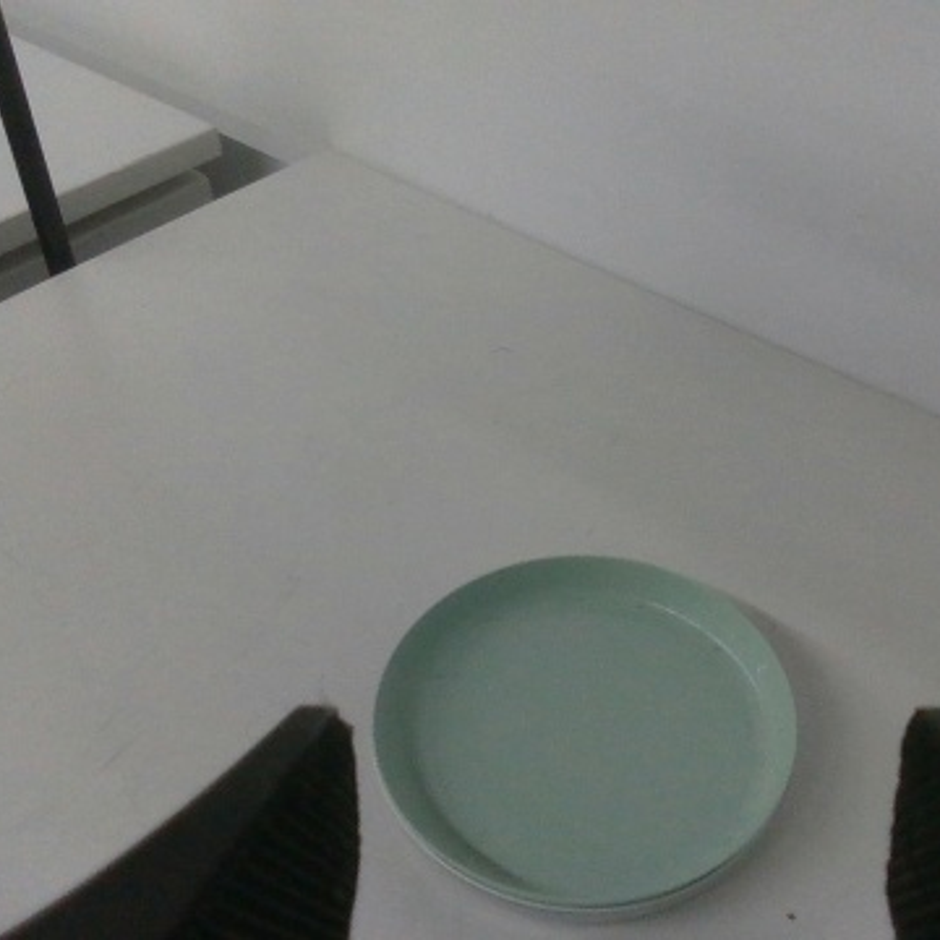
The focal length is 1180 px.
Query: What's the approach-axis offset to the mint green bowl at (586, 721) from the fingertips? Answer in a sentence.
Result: In the gripper's forward direction, the gap from the tips to the mint green bowl measures 370 millimetres.
